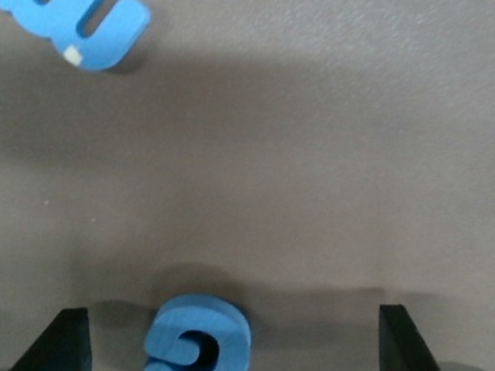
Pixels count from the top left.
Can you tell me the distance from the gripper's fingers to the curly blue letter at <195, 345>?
Roughly 1.9 cm.

